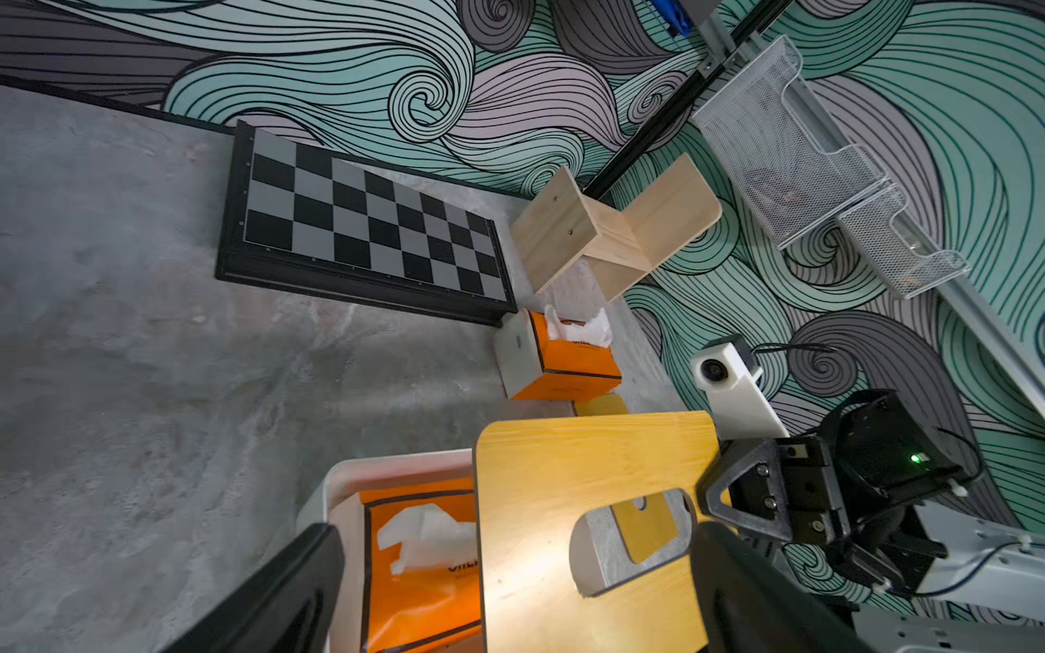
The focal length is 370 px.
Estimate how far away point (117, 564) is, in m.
0.212
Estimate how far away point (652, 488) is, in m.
0.224
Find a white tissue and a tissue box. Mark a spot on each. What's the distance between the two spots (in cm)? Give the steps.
White tissue: at (437, 538), depth ~ 24.3 cm
Tissue box: at (553, 370), depth ~ 42.3 cm
Gap in the image plane ~ 12.8 cm
Depth gap = 42.3 - 24.3 = 18.0 cm
Total distance = sqrt(gap in the image plane**2 + depth gap**2) = sqrt(12.8**2 + 18.0**2) = 22.1 cm
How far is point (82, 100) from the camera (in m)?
0.334
